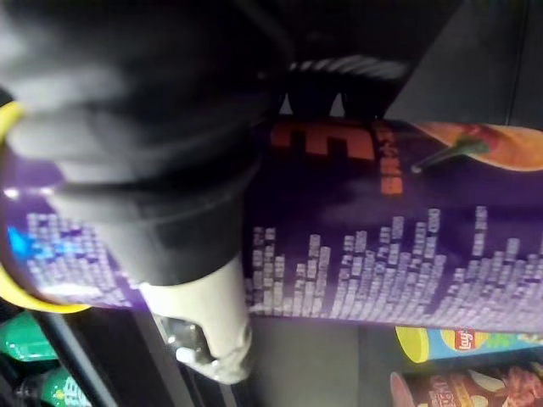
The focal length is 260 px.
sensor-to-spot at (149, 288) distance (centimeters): 6.6
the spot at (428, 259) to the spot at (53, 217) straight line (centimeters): 11.0
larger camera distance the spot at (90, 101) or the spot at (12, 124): spot at (12, 124)
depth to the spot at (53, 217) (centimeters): 7.5
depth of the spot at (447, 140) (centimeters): 8.0
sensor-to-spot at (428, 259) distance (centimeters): 7.5
